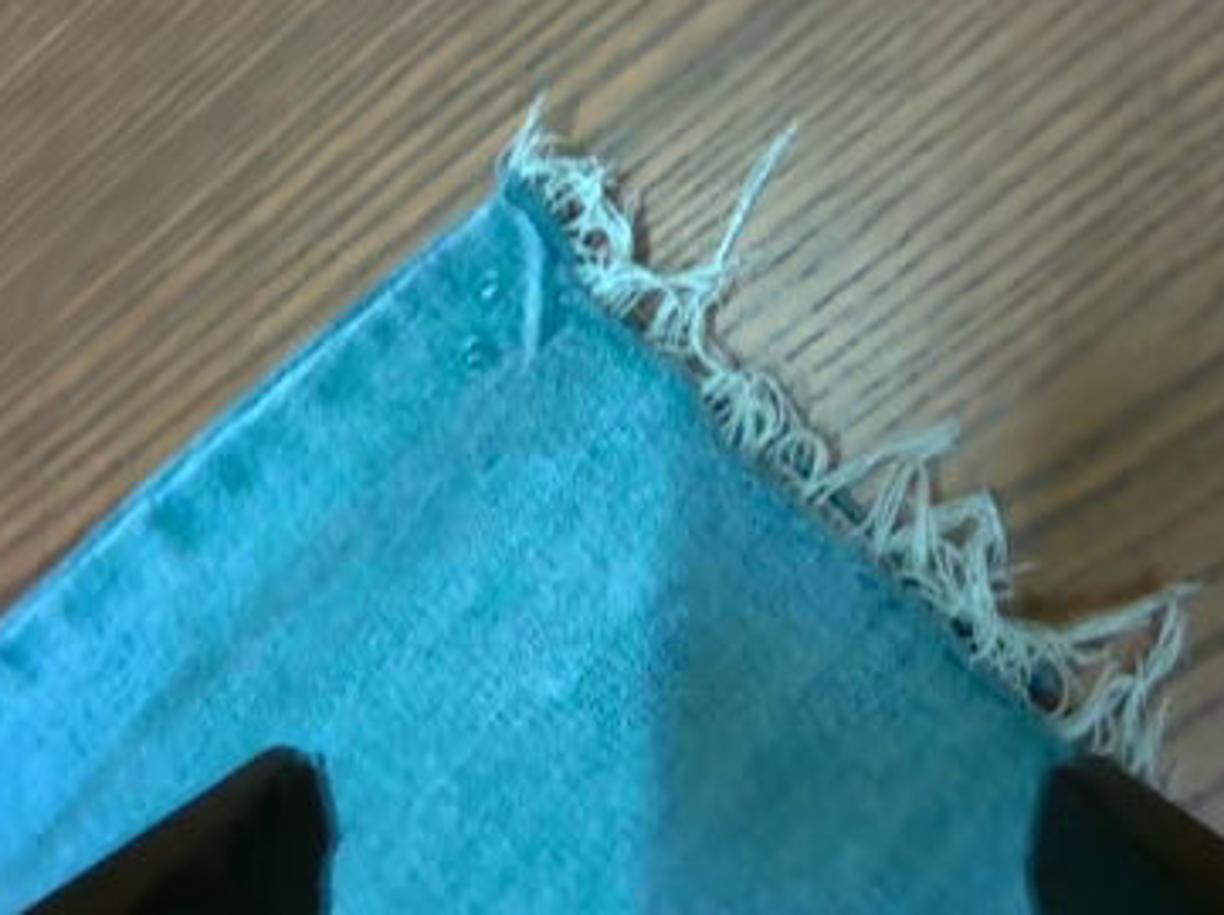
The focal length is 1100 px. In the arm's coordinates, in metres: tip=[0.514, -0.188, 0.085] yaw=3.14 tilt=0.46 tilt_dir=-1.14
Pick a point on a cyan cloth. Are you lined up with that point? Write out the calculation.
Cyan cloth: at (459, 577)
Where the gripper would land: (785, 621)
Gap right in the picture: about -0.056 m
Gap up in the picture: about 0.005 m
Picture right, in the arm's axes = (cos(yaw), sin(yaw)) = (cos(3.14), sin(3.14)) = (-1.000, 0.002)
Picture up, in the arm's axes = (-sin(yaw), cos(yaw)) = (-0.002, -1.000)
Move = gap right * picture right + gap up * picture up = -0.056 * (-1.000, 0.002) + 0.005 * (-0.002, -1.000) = (0.056, -0.005) m
Target = tip + move = (0.514, -0.188) + (0.056, -0.005) = (0.570, -0.193) m
Length of the move = sqrt(0.056^2 + (-0.005)^2) = 0.056 m
Lined up (within 0.02 m)? 0.056 >= 0.02, so no
